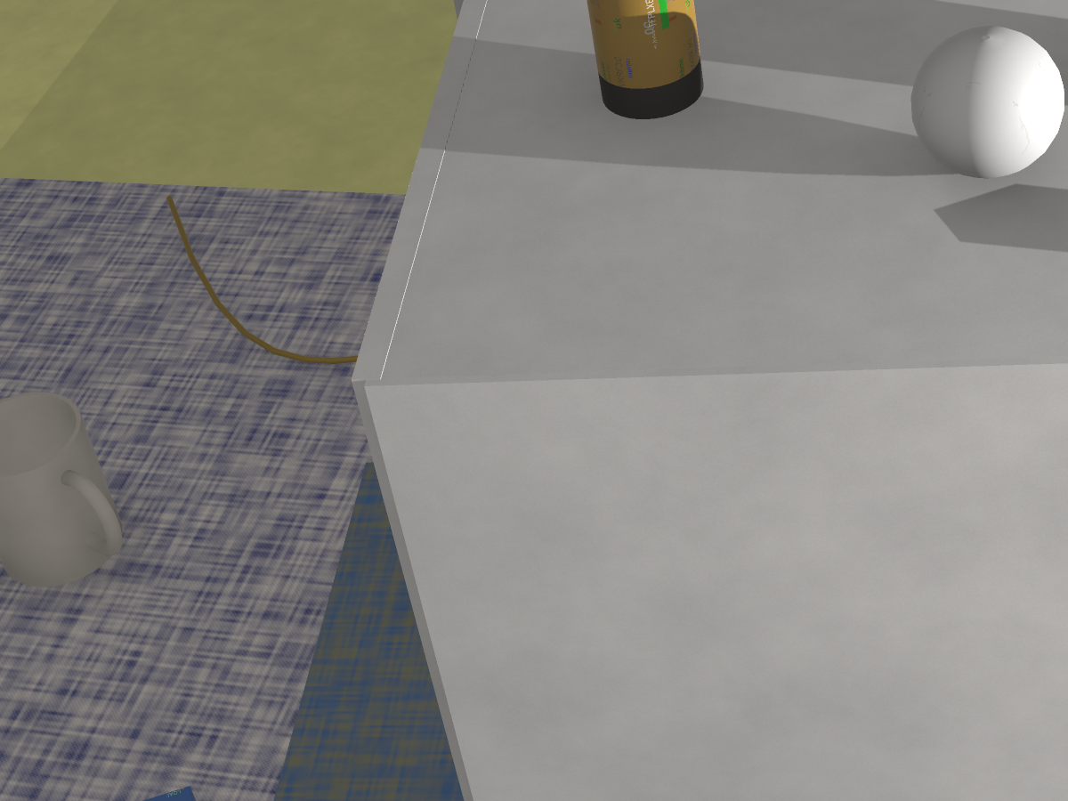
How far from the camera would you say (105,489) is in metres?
1.417

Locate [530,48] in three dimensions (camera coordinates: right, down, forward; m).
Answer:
(-0.001, -0.154, 0.958)

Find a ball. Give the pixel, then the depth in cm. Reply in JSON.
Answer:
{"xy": [987, 101], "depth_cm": 79.5}

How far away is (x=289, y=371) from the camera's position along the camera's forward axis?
5.077 ft

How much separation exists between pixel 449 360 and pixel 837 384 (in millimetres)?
142

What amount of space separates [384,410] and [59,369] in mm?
841

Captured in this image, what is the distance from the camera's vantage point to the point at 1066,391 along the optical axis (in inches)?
29.71

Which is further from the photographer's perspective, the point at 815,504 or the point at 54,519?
the point at 54,519

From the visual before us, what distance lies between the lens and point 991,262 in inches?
31.30

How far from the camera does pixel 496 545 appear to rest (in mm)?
841

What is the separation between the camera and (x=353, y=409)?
1.504 metres

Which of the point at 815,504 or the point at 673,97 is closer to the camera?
the point at 815,504

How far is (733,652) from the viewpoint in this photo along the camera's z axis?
863 mm

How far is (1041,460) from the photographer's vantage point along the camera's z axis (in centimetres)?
77.7

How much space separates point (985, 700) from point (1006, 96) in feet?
0.784

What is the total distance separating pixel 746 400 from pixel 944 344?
0.072 m

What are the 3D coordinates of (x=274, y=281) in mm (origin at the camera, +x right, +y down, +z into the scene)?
(-194, -89, 1633)

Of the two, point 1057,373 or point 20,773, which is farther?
point 20,773
